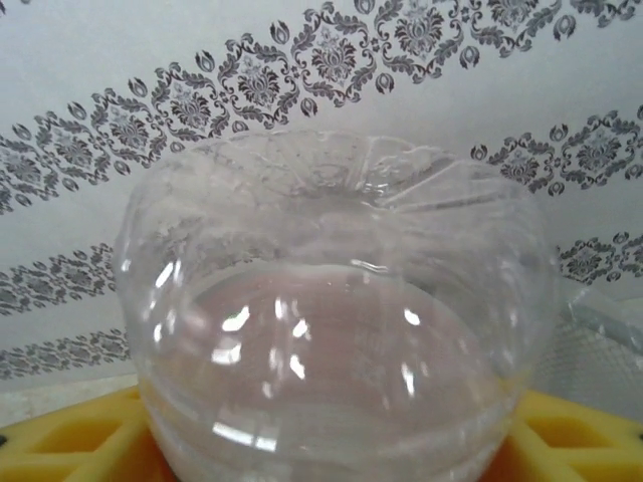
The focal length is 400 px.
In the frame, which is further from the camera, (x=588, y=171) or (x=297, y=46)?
(x=588, y=171)

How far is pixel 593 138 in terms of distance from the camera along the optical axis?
306 millimetres

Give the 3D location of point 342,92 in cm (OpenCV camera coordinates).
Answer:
(1.5, -11.4, 29.5)

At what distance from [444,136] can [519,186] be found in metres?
0.086

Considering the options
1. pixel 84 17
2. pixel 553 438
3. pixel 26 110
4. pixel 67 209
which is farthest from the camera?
pixel 67 209

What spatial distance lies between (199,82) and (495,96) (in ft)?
0.725

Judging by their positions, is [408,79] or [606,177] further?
[606,177]

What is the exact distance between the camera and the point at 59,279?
46.0 centimetres

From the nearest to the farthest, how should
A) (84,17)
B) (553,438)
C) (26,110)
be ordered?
(553,438), (84,17), (26,110)

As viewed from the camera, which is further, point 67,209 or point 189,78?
point 67,209

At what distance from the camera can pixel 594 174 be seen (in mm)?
328

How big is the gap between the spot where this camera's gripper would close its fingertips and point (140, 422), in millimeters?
41

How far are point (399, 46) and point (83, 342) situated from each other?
0.553 meters

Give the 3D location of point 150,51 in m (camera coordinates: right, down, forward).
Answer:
(-0.124, -0.140, 0.282)

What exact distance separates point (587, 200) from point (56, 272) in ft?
1.823

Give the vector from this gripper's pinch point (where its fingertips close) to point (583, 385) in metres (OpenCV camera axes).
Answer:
(0.112, 0.025, 0.075)

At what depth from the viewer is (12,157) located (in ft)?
1.147

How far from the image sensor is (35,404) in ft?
2.055

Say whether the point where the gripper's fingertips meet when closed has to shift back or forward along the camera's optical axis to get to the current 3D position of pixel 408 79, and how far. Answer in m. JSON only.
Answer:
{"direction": "forward", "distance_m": 0.192}

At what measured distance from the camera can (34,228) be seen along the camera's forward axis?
0.407m

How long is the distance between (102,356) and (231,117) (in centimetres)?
44.8

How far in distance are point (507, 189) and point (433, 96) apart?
110mm

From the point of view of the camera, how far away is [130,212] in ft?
1.256

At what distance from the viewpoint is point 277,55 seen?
11.00 inches

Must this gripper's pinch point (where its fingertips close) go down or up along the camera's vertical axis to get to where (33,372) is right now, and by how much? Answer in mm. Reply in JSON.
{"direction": "down", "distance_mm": 165}

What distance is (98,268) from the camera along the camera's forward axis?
44.4 cm

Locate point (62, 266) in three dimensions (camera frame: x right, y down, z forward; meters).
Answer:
(-0.294, 0.024, 0.445)
